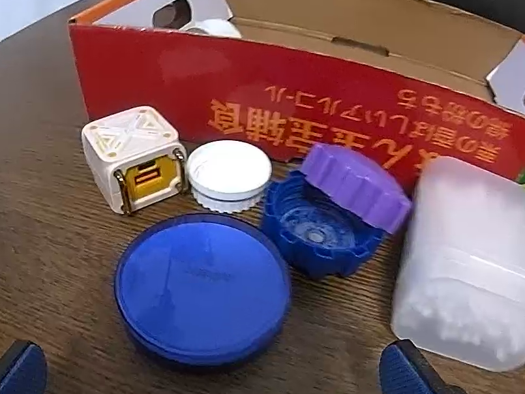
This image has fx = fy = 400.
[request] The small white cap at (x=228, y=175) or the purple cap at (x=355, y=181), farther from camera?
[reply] Of the small white cap at (x=228, y=175) and the purple cap at (x=355, y=181), the camera is farther from the small white cap.
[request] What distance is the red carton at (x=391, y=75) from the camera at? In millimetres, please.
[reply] Relative to the camera, the red carton at (x=391, y=75) sits at a depth of 154 millimetres.
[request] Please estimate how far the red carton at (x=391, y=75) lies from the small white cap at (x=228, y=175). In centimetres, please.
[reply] The real-world distance between the red carton at (x=391, y=75) and the small white cap at (x=228, y=175) is approximately 8.8 centimetres.
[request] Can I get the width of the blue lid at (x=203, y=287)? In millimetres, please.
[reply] The estimated width of the blue lid at (x=203, y=287) is 64 millimetres.
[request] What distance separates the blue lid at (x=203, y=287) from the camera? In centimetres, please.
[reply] In camera coordinates, the blue lid at (x=203, y=287) has a depth of 14.4 centimetres.
